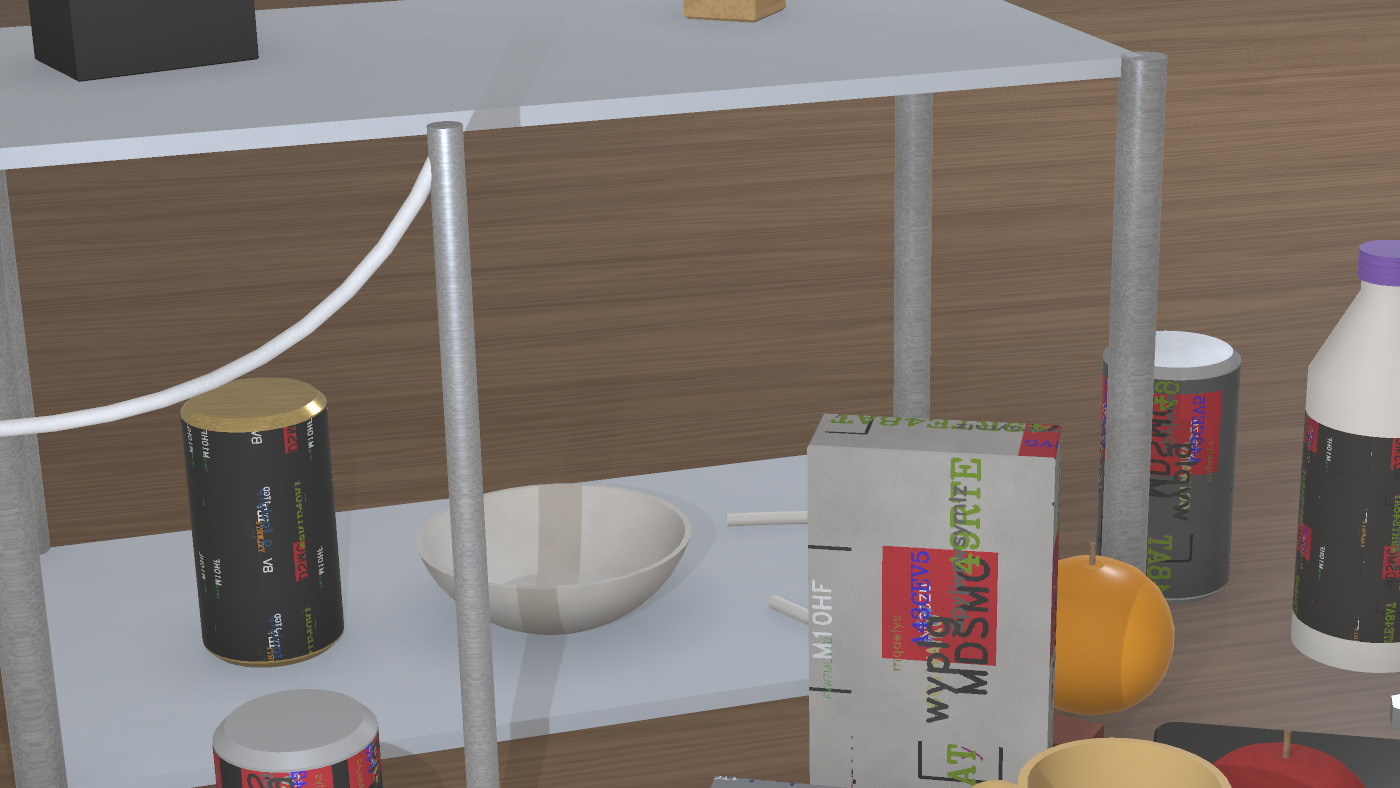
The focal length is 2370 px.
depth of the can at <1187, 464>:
44.6 inches.
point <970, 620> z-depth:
36.1 inches.
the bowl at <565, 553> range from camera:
46.8 inches.
